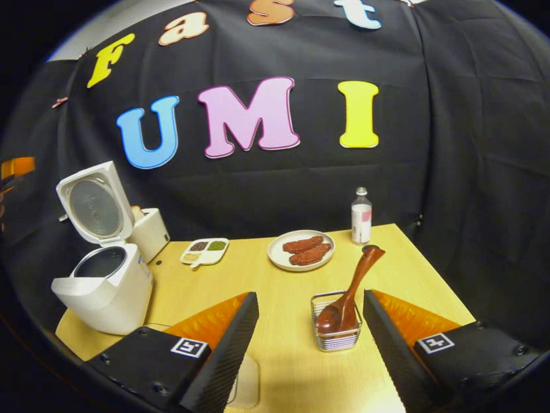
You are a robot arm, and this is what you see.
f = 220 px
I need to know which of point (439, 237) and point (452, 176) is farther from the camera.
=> point (439, 237)
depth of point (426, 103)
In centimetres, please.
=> 66.4
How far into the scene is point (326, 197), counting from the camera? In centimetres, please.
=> 82.8
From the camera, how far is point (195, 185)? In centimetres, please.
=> 81.3
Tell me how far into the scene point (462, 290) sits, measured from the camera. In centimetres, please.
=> 58.4
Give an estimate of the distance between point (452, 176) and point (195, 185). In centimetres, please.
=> 107.3
